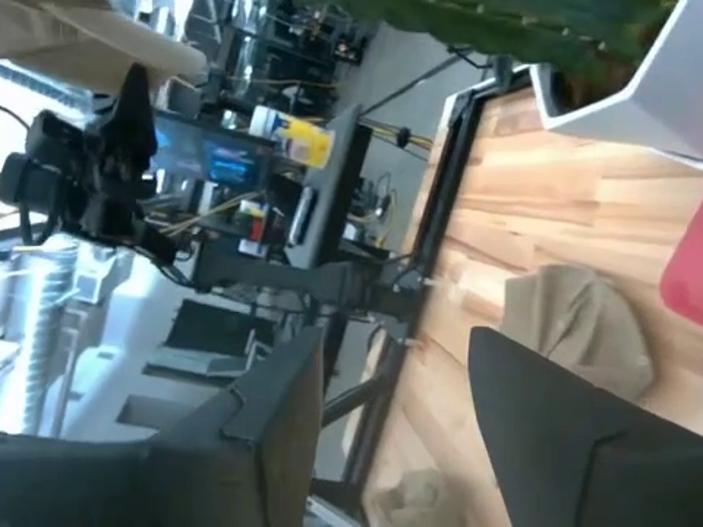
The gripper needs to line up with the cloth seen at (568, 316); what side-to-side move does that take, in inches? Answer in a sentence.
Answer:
The horizontal offset in the image from the tool tip to the cloth seen at (568, 316) is 7.7 in to the right.
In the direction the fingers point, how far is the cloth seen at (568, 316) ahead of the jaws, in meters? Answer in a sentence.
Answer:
The approach-axis offset between the TCP and the cloth seen at (568, 316) is 0.313 m.
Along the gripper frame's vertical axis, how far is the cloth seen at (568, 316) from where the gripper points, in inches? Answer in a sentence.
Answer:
The up/down move of the end effector in its own frame that lines it up with the cloth seen at (568, 316) is 5.8 in down.
